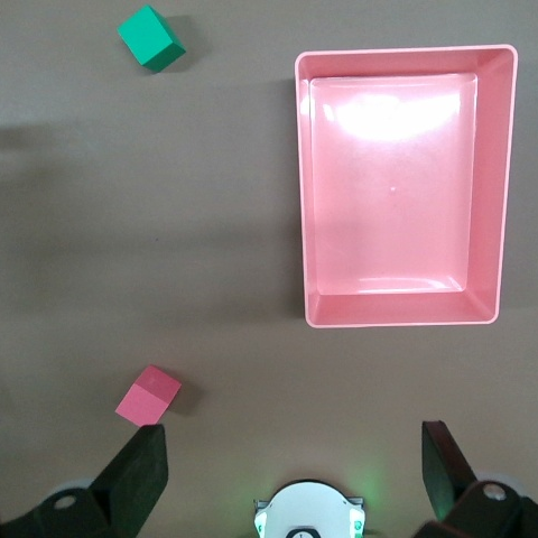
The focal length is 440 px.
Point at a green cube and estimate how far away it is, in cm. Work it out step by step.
Location: (147, 34)
Edges: (132, 53), (168, 26)
Apparent span = √((168 − 132)² + (53 − 26)²) = 45 px
Actual span ≈ 5.4 cm
Depth = focal length × actual span ÷ apparent span = 440 × 5.4 ÷ 45 = 52.8 cm
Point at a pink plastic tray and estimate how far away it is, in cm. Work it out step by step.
Location: (406, 128)
Edges: (405, 50), (412, 324)
Apparent span = √((412 − 405)² + (324 − 50)²) = 274 px
Actual span ≈ 32.4 cm
Depth = focal length × actual span ÷ apparent span = 440 × 32.4 ÷ 274 = 52.0 cm
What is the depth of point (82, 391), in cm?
69.6
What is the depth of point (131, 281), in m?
0.644
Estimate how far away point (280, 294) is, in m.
0.644
